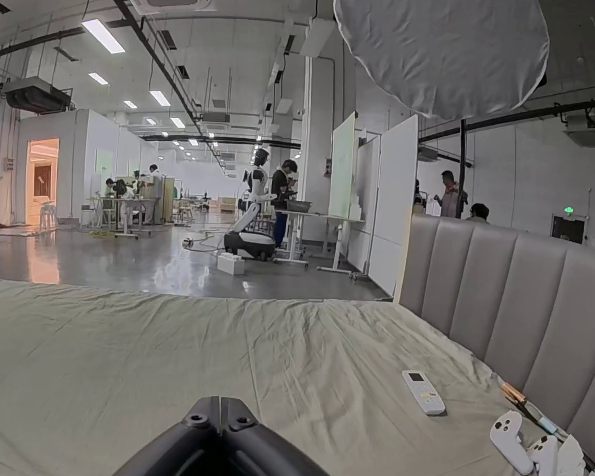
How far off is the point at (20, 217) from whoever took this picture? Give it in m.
5.01
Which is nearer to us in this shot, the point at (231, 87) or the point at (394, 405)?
point at (394, 405)
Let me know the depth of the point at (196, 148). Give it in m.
6.85
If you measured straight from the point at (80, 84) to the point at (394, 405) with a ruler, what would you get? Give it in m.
8.56
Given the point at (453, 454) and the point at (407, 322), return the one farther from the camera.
point at (407, 322)
